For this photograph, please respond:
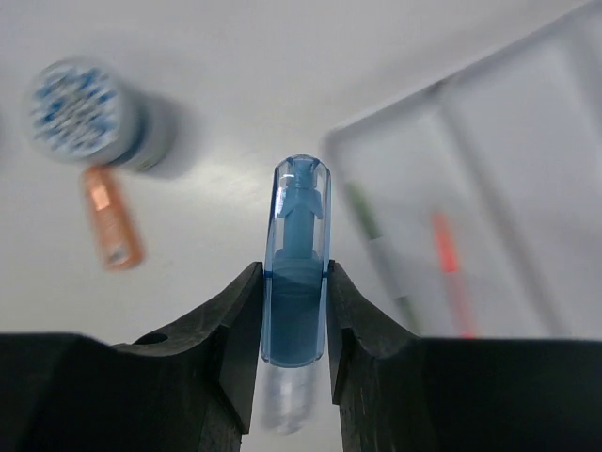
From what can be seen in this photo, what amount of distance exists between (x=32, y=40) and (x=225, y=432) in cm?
35.3

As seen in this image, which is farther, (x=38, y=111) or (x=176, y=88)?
(x=176, y=88)

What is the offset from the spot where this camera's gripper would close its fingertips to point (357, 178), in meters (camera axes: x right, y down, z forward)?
(0.043, -0.053, 0.134)

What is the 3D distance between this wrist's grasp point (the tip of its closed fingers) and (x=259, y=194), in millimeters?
151

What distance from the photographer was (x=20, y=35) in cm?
29.5

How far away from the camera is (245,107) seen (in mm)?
287

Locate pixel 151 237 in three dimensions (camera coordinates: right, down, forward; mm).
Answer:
(-127, 12, 297)

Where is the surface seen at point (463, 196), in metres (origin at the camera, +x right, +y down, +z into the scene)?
(0.116, -0.020, 0.277)

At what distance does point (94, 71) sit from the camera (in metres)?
0.224

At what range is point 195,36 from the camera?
28.6 cm

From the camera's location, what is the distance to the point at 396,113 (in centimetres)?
27.8

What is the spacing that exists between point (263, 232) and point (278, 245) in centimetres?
16.0

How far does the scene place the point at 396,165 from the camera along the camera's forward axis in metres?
0.280

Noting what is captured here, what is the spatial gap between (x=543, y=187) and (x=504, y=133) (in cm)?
5.0

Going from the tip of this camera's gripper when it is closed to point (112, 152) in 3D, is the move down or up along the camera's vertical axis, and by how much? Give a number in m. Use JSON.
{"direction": "up", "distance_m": 0.065}

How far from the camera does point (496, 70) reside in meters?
0.270

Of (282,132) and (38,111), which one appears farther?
(282,132)

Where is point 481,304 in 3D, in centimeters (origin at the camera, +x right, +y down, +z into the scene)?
(13.2, 6.2, 28.1)

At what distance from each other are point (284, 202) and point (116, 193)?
0.218m

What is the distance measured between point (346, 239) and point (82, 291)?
22.2 cm

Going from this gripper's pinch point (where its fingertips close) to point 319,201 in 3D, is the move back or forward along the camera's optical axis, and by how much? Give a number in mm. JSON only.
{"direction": "back", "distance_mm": 18}

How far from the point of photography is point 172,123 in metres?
0.291

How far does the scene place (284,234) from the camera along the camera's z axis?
13.3cm

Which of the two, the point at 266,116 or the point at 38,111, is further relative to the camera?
the point at 266,116

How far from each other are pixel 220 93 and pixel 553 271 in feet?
0.950
